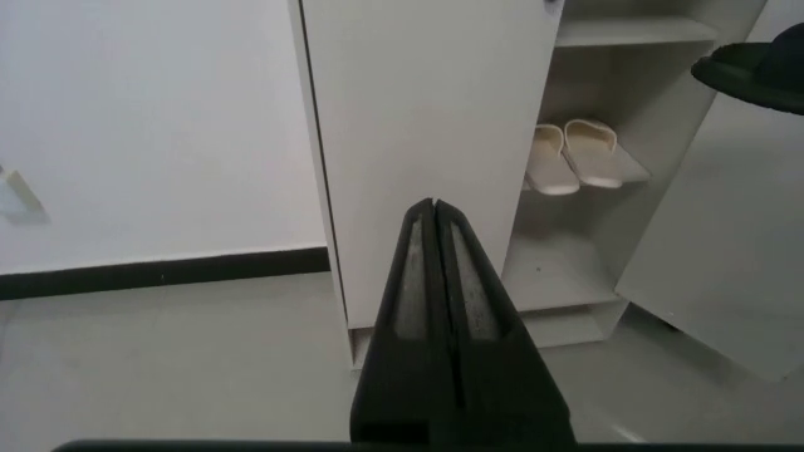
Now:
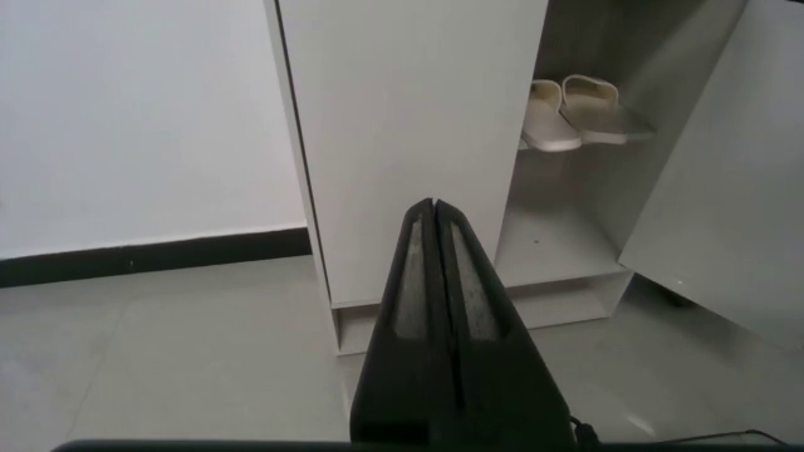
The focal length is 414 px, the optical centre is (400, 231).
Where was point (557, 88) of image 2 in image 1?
[559, 132]
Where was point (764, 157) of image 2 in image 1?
[743, 208]
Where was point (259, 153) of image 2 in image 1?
[285, 181]
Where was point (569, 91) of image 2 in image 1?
[571, 134]
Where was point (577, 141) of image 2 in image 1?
[575, 185]
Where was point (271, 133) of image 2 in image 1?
[297, 164]
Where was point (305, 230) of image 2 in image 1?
[325, 248]
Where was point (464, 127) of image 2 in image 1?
[473, 178]
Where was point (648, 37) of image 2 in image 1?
[645, 89]
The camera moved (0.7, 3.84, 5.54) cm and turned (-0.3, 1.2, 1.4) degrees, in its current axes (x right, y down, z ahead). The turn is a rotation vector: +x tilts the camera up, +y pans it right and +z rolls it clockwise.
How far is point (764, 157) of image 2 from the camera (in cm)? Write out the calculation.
In image 1: (743, 208)
Lens distortion: small
With the camera's turn undone = (743, 208) rotated by (0.3, -1.2, -1.4) degrees = (728, 198)
Shift in y = 198 - 157 = 41 px
Pixels from centre = 198 - 231 = -33 px
Depth = (focal length × move down - pixels from centre × move ahead) / shift = (414 × 3.84 - (-33) × 5.54) / 41 = (1589.76 - (-182.82)) / 41 = 1772.58 / 41 = 43.2 cm
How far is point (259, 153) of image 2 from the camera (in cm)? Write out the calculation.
In image 1: (285, 181)
Lens distortion: small
With the camera's turn undone = (285, 181) rotated by (0.3, -1.2, -1.4) degrees = (274, 181)
Shift in y = 181 - 153 = 28 px
Pixels from centre = 181 - 231 = -50 px
Depth = (focal length × move down - pixels from centre × move ahead) / shift = (414 × 3.84 - (-50) × 5.54) / 28 = (1589.76 - (-277)) / 28 = 1866.76 / 28 = 66.7 cm
